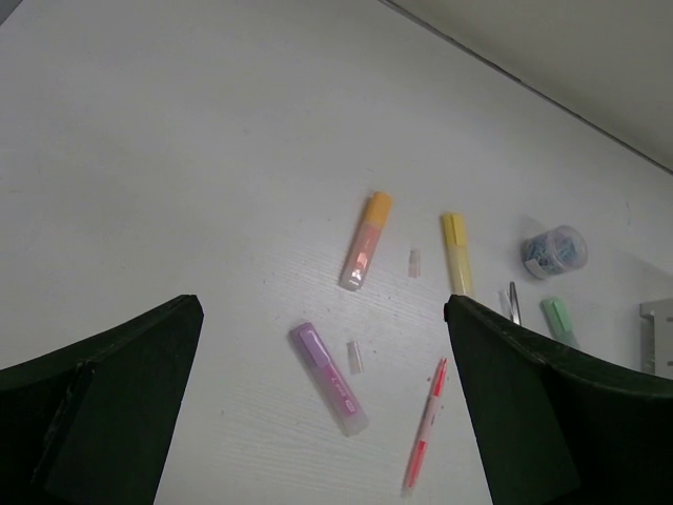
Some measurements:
Does nudging the purple highlighter @ (328,378) toward the right edge of the picture mean closing in on the yellow highlighter @ (454,225) sideways? -> yes
Suppose the image is mirrored top-to-bottom; is the purple highlighter @ (328,378) then positioned higher in it than the yellow highlighter @ (454,225)? -> yes
Sliding the purple highlighter @ (328,378) straight sideways in the image until it meets the yellow highlighter @ (454,225), which direction would it travel: right or left? -> right
